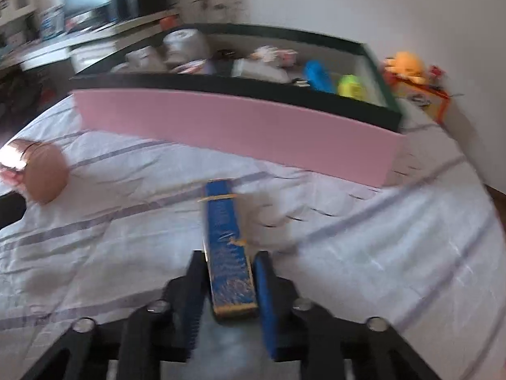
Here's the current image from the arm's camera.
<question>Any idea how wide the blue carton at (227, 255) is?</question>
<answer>1.9cm</answer>
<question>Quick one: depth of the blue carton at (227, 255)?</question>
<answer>11.0cm</answer>
